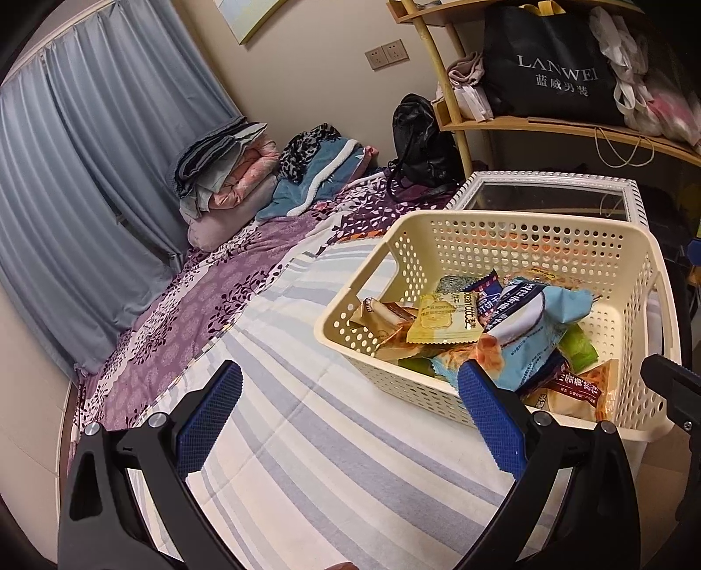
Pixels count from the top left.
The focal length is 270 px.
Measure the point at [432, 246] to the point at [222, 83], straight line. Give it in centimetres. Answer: ~192.8 cm
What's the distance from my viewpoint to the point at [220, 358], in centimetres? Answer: I'd estimate 50.3 cm.
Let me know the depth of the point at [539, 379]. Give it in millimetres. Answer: Looks like 139 mm.
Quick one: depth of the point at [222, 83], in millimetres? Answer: Approximately 1302 mm.
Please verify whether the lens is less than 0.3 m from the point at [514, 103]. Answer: No
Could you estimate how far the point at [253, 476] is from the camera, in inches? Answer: 9.7 in from the camera.
